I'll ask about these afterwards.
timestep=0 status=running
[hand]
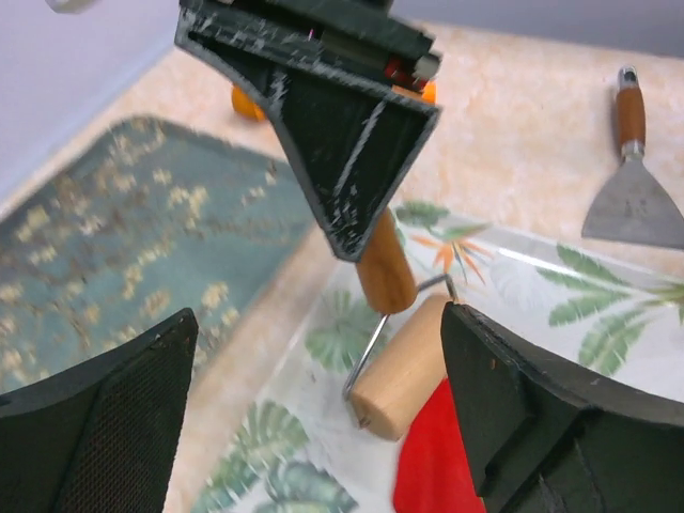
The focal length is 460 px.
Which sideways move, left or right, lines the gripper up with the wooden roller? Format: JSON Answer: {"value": "right"}
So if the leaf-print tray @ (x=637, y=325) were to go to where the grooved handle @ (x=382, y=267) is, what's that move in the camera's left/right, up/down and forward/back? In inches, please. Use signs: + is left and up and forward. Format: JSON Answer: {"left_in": 8.4, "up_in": 1.9, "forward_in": -4.5}
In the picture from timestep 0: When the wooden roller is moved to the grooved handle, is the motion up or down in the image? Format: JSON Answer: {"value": "up"}
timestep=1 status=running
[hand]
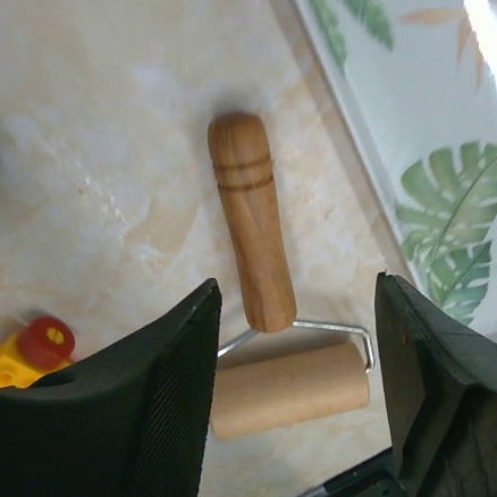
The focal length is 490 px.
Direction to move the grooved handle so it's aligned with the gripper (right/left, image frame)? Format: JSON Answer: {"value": "right"}
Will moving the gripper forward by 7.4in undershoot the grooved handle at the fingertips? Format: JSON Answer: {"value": false}
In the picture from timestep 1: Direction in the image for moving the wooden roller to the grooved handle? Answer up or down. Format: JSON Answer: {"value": "up"}
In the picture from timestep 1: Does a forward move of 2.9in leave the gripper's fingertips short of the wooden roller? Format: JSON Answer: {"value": false}
